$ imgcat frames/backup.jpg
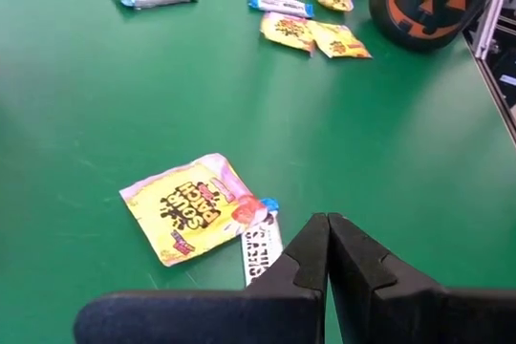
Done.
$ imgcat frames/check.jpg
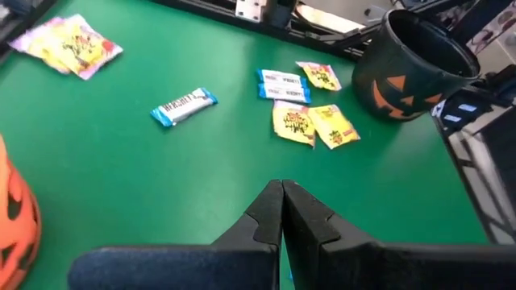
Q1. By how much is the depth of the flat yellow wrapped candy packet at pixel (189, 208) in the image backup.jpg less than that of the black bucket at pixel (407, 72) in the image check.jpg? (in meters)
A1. 0.164 metres

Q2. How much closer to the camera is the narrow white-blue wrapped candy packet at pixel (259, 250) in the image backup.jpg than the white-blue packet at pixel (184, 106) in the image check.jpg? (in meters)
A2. 0.142 metres

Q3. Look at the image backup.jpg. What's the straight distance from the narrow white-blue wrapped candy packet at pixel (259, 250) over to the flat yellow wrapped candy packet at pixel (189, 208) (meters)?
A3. About 0.058 metres

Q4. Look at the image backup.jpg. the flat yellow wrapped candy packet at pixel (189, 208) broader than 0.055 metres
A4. Yes

